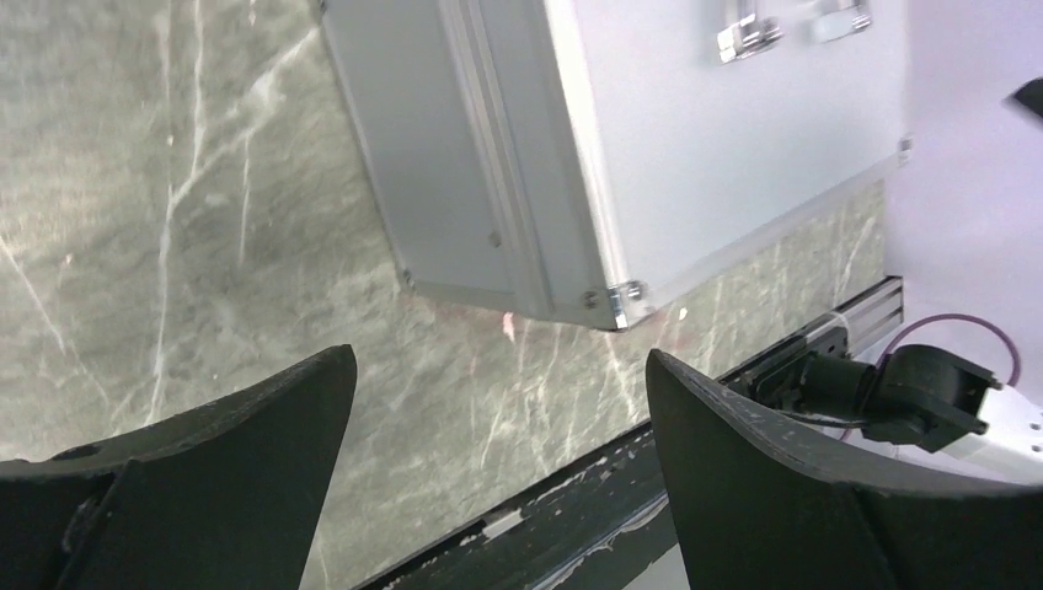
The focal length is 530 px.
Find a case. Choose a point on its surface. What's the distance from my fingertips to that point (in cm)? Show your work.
Where the fingertips would meet: at (498, 360), depth ~ 14.9 cm
Case: at (606, 140), depth ~ 15.6 cm
Ahead = object depth - fingertip depth = 15.6 - 14.9 = 0.7 cm
Right of the fingertips ~ 3.2 cm
Down from the fingertips ~ -6.4 cm
Total distance = sqrt(ahead**2 + right**2 + down**2) = sqrt(0.7**2 + 3.2**2 + (-6.4)**2) = 7.2 cm
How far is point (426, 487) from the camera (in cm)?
31.4
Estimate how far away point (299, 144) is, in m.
0.255
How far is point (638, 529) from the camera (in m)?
0.426
